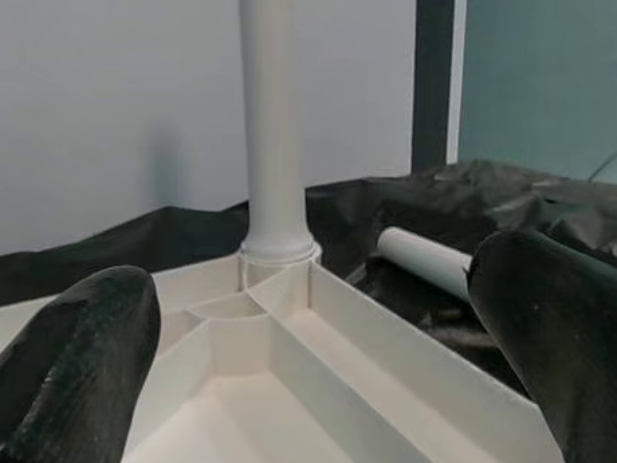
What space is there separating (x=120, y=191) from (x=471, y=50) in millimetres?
579

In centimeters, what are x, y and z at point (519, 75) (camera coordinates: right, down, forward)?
(34.2, -25.3, 89.6)

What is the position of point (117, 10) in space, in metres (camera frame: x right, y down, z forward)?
(-0.194, -0.225, 0.531)

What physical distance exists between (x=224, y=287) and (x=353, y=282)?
0.094 metres

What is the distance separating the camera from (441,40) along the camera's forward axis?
811 millimetres

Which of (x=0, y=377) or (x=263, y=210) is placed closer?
(x=0, y=377)

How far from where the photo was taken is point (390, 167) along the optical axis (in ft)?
2.666

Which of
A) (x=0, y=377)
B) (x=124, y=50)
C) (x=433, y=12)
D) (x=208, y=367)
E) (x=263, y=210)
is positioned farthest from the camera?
(x=433, y=12)

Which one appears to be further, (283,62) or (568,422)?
(283,62)

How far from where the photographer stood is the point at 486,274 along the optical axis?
10.2cm

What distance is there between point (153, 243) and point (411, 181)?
0.311 m

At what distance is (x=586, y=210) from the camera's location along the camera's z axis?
0.507 meters

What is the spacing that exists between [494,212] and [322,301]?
0.238m

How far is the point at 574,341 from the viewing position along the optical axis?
7.8 centimetres

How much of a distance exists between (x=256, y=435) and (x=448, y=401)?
87 millimetres

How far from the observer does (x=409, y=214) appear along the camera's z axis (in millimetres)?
517

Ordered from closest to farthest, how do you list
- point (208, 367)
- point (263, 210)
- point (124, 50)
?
point (208, 367) → point (263, 210) → point (124, 50)

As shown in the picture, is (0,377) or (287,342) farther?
(287,342)

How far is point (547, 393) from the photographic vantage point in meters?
0.084

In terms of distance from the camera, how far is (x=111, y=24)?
0.532 metres

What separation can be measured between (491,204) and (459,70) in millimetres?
375

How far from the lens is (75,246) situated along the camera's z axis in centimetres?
46.4

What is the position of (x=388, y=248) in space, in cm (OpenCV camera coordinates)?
(5.8, 1.3, 40.9)
